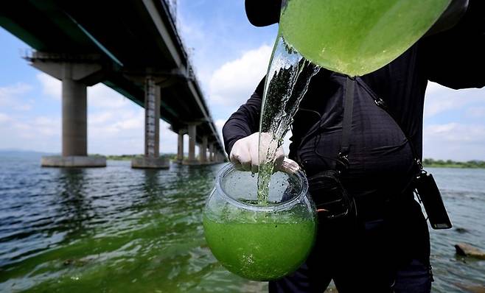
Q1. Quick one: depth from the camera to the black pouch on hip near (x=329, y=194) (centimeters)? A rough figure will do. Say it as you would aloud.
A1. seventy-eight centimetres

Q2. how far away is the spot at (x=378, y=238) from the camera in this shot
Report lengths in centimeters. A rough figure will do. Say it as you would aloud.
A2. seventy-nine centimetres

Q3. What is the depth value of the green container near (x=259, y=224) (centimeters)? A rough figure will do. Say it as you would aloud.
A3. sixty-five centimetres

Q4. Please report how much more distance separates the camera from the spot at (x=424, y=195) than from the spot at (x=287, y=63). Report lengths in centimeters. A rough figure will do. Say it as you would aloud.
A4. sixteen centimetres

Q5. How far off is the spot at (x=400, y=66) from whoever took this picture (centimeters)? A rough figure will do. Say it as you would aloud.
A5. seventy-nine centimetres

